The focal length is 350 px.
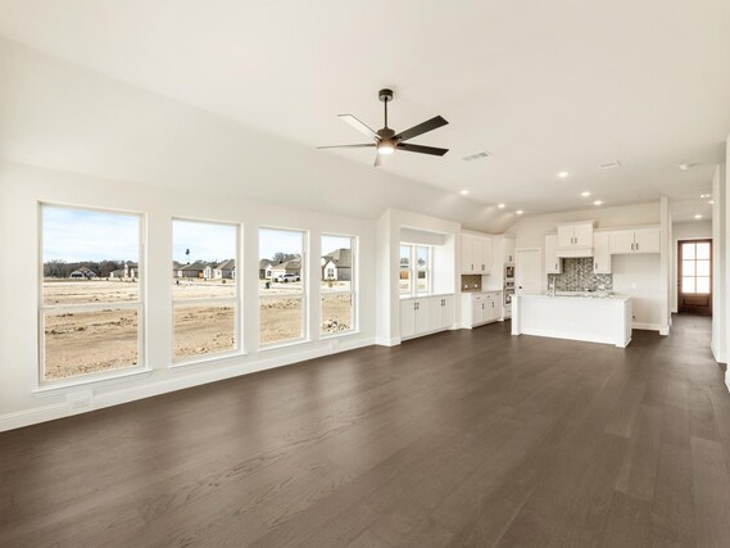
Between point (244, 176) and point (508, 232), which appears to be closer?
point (244, 176)

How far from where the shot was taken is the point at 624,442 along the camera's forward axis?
274 cm

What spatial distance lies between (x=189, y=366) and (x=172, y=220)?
182cm

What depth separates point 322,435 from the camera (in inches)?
119

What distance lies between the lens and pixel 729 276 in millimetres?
3807

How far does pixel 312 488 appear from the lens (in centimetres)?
230

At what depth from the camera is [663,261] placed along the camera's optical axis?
7.19 meters

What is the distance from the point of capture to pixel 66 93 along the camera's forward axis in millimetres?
2978

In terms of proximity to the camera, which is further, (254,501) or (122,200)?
(122,200)

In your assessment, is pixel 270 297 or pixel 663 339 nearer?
pixel 270 297

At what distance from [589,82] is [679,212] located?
875 centimetres

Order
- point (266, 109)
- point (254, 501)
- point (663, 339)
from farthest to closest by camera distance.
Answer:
point (663, 339)
point (266, 109)
point (254, 501)

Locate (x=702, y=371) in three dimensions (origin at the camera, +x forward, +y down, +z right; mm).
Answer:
(4560, 1336, 4630)

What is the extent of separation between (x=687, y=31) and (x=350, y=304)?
5410 mm

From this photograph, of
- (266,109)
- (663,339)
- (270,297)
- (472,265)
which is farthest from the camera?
(472,265)

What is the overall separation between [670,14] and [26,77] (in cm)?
456

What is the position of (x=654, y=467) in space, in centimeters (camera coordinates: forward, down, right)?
(237, 137, 205)

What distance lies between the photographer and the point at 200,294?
4.70m

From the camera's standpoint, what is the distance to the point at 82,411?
12.2ft

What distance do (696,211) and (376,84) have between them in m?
10.3

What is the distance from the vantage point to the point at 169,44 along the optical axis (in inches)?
98.9

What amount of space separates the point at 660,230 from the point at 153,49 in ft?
30.5

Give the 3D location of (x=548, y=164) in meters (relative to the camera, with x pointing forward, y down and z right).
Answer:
(5.18, -1.66, 2.80)
